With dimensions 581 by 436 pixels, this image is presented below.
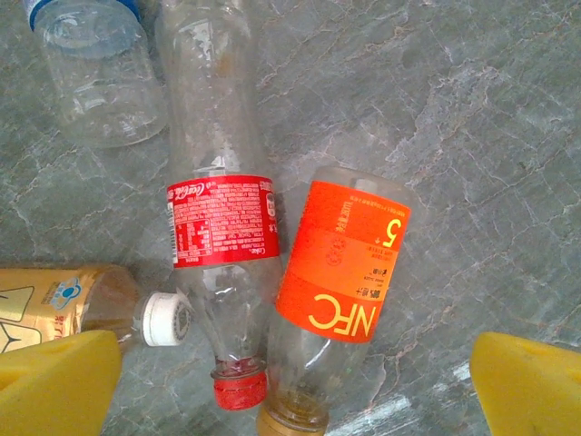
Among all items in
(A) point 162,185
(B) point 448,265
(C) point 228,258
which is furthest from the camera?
(A) point 162,185

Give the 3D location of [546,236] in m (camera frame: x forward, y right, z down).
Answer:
(0.228, 0.164, 0.014)

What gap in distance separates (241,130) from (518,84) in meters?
0.19

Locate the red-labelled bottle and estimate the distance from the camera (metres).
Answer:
(221, 232), 0.182 metres

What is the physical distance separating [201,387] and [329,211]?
0.503 feet

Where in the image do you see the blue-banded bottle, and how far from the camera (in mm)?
(91, 73), 198 mm

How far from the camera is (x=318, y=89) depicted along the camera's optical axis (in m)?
0.25

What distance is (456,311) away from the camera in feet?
0.75

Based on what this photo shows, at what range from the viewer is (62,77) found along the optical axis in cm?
19.7

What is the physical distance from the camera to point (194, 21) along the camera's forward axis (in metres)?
0.20

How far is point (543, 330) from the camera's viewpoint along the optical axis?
223mm

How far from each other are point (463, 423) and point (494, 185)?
0.15 metres

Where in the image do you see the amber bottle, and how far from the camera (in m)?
(100, 301), 0.193 m

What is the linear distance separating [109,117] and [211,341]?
5.69 inches

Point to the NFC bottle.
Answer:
(345, 263)

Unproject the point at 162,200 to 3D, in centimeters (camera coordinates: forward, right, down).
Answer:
(25.1, -9.3, -1.0)

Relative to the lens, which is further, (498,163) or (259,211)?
(498,163)

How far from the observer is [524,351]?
0.08m

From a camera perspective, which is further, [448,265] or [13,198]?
[13,198]

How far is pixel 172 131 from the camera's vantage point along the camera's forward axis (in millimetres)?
201

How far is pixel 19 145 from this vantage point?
263 mm
